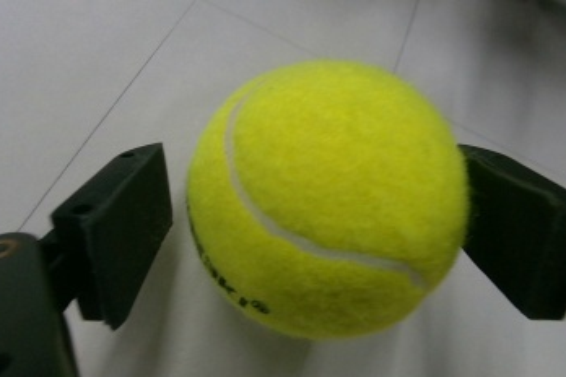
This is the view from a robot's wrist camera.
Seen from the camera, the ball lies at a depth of 6 centimetres.
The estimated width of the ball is 5 centimetres.
